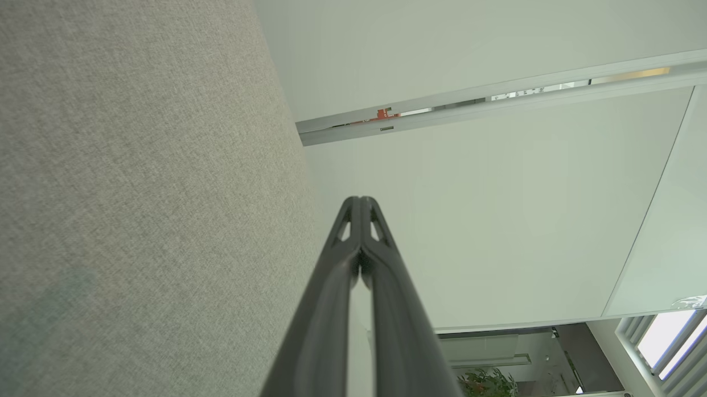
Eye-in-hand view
Of the two, the spot at (x=246, y=100) and the spot at (x=438, y=165), which one is farther back?
Answer:
Between the spot at (x=438, y=165) and the spot at (x=246, y=100), the one that lies farther from the camera is the spot at (x=438, y=165).
Okay, the spot at (x=111, y=341) versus the spot at (x=327, y=106): which one's closer to the camera?
Answer:
When the spot at (x=111, y=341) and the spot at (x=327, y=106) are compared by distance to the camera, the closer is the spot at (x=111, y=341).
In this picture, how far from the camera is the spot at (x=355, y=116)?
Answer:
The distance from the camera to the spot at (x=355, y=116) comes out to 28 inches.
closest to cam between the spot at (x=621, y=183) and the spot at (x=245, y=268)?
Answer:
Depth-wise, of the spot at (x=621, y=183) and the spot at (x=245, y=268), the nearer is the spot at (x=245, y=268).
How far do you reckon the spot at (x=327, y=106) is from the spot at (x=621, y=183)?
Answer:
The spot at (x=327, y=106) and the spot at (x=621, y=183) sit about 33 inches from each other.
